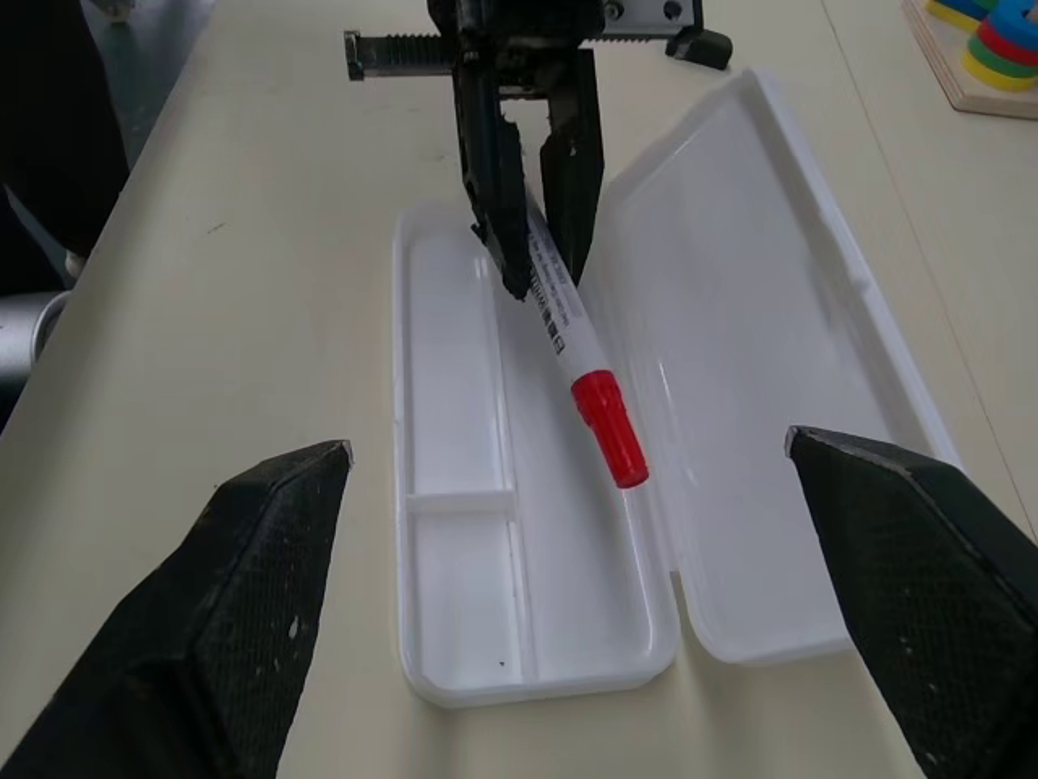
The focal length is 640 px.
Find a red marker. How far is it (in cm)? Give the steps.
Pixel: (553, 292)
Opposite edges: (530, 238), (636, 486)
Size in the image = √((636 - 530)² + (486 - 238)²) = 270 px
Actual size ≈ 8.4 cm
Distance = focal length · actual size / size in the image = 640 · 8.4 / 270 = 19.9 cm
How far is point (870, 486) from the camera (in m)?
0.08
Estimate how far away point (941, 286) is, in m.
0.33
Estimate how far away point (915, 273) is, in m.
0.33
